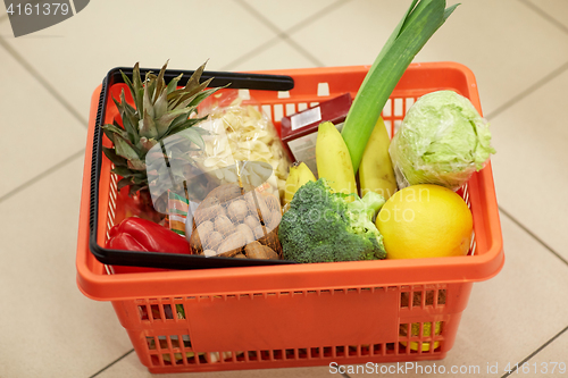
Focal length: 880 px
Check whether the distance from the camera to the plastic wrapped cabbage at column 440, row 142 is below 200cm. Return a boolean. True
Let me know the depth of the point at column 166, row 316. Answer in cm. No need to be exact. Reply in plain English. From the viewpoint of this photo, the point at column 166, row 316 is 97cm away.
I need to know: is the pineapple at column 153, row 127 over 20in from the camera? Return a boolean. True
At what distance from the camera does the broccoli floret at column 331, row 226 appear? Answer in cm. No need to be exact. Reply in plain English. The distance between the lens and the broccoli floret at column 331, row 226 is 93cm.
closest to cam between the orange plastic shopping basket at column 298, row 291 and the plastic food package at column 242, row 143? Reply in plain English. In the depth comparison of the orange plastic shopping basket at column 298, row 291 and the plastic food package at column 242, row 143, the closer one is the orange plastic shopping basket.
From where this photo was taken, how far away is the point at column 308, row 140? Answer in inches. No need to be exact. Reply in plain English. The distance from the camera to the point at column 308, row 140 is 42in.
